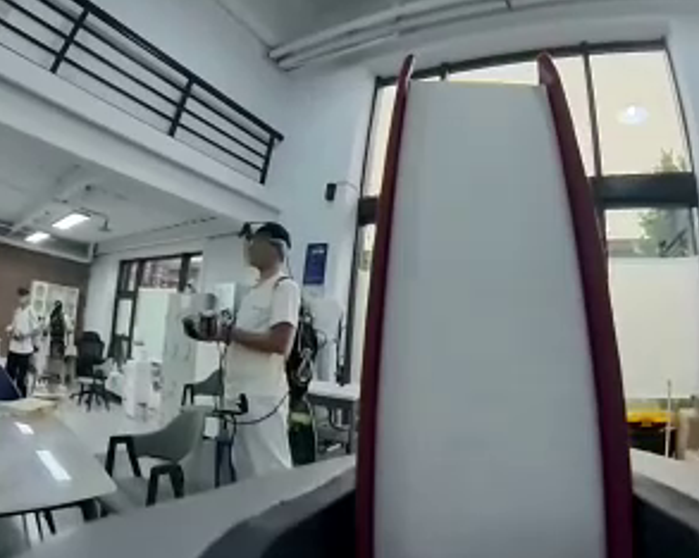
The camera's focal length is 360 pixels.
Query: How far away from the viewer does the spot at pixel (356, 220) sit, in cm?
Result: The z-distance from the camera to the spot at pixel (356, 220) is 408 centimetres.
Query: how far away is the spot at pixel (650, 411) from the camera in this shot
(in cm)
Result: The distance between the lens and the spot at pixel (650, 411) is 221 centimetres.
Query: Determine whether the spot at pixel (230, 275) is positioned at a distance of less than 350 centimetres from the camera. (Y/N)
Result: N.
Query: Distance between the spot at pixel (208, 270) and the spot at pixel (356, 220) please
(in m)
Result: Straight-line distance, the spot at pixel (208, 270) to the spot at pixel (356, 220): 2.28 metres.
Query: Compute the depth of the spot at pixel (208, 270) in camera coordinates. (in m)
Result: The spot at pixel (208, 270) lies at roughly 5.08 metres from the camera.
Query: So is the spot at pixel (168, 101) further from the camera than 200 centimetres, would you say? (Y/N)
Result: Y.
